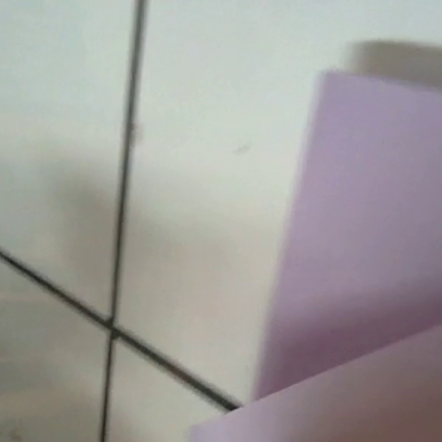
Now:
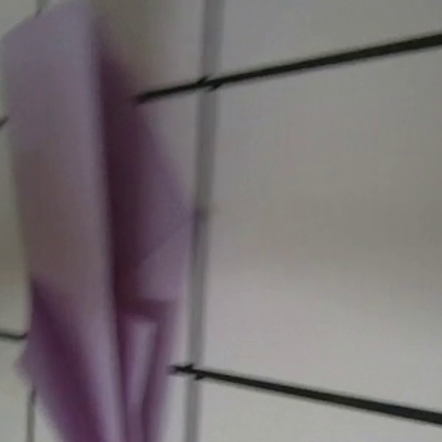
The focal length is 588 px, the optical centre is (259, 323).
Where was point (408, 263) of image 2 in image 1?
[345, 264]
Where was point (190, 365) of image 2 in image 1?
[109, 320]
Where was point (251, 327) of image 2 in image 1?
[167, 294]
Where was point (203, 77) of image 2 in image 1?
out of view
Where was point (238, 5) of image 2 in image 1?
out of view
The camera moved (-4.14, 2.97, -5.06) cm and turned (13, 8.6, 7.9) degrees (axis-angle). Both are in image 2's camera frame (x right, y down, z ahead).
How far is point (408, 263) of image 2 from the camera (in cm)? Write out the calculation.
Match in image 1: (345, 264)
Lens distortion: small
With the camera's turn undone = (345, 264) rotated by (-13, -8.6, -7.9) degrees = (256, 393)
Shift in x = 256 - 408 = -152 px
Pixels from centre = 256 - 259 = -3 px
Depth = (focal length * move right - pixels from centre * move ahead) / shift = (588 * (-4.14) - (-3) * (-5.06)) / (-152) = (-2434.32 - 15.18) / (-152) = -2449.5 / (-152) = 16.1 cm
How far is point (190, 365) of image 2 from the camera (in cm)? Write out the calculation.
Match in image 1: (109, 320)
Lens distortion: small
With the camera's turn undone = (109, 320) rotated by (-13, -8.6, -7.9) degrees = (15, 488)
Shift in x = 15 - 190 = -175 px
Pixels from centre = 15 - 259 = -244 px
Depth = (focal length * move right - pixels from centre * move ahead) / shift = (588 * (-4.14) - (-244) * (-5.06)) / (-175) = (-2434.32 - 1234.64) / (-175) = -3668.96 / (-175) = 21.0 cm
